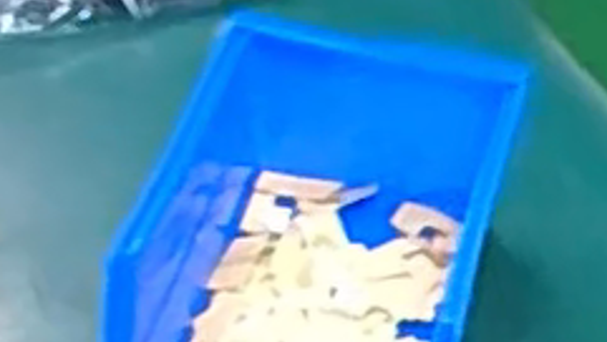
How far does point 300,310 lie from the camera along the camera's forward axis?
53.3 centimetres

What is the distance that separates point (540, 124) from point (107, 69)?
0.180m

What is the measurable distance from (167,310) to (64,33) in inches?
6.30

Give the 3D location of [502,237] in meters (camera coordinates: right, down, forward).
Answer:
(0.072, 0.024, 0.554)

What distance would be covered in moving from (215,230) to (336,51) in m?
0.081

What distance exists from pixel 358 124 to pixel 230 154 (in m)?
0.051

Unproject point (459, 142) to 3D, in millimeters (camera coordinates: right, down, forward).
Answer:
(55, -10, 540)

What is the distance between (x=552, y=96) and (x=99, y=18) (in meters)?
0.189

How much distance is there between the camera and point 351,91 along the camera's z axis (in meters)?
0.537

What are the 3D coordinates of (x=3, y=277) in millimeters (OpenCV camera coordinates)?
(-107, 38, 559)

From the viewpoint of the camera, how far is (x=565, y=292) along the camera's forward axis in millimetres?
544

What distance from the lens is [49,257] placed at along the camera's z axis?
566 mm

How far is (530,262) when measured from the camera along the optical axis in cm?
55.0

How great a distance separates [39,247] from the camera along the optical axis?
0.569m

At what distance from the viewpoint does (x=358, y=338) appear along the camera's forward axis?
1.722 feet

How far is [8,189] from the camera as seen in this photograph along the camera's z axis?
59.1 cm

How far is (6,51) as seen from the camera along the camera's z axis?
2.084 feet
